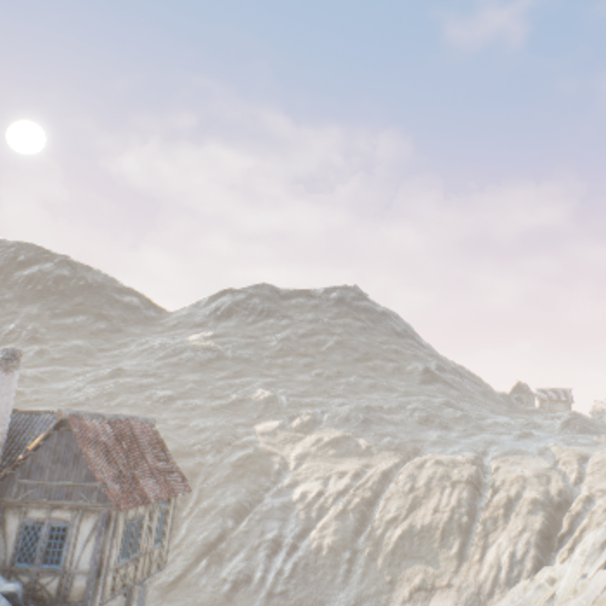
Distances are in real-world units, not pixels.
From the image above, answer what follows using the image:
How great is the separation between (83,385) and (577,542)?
68281 mm

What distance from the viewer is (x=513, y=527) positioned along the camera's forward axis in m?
45.1

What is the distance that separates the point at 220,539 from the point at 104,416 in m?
29.4

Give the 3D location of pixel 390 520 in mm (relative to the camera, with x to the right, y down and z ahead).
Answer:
(8129, 18869, 49680)

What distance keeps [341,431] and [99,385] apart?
36.5m

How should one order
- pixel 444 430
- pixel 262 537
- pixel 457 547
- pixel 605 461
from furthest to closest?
pixel 444 430 → pixel 605 461 → pixel 262 537 → pixel 457 547

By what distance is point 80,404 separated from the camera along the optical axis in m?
79.0

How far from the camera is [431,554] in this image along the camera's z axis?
44.7m

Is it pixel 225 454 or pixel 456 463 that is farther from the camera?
pixel 225 454

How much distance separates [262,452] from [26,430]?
42.6 meters

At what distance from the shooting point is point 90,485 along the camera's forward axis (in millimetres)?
20779

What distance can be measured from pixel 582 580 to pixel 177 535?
32.0 m

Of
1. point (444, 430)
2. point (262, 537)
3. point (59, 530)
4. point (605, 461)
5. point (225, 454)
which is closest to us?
point (59, 530)

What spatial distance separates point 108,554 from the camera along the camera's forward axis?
20553mm

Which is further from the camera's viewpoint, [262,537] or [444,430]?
[444,430]

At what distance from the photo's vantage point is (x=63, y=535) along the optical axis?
67.8ft

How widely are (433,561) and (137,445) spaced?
29250mm

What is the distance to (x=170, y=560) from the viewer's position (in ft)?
153

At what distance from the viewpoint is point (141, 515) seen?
74.9 feet

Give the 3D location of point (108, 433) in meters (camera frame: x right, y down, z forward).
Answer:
(-7.19, 4.91, 23.20)

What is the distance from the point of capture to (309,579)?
4371 cm

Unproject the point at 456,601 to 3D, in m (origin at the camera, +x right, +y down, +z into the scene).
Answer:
(11.05, 20.72, 39.40)

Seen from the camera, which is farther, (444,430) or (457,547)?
(444,430)
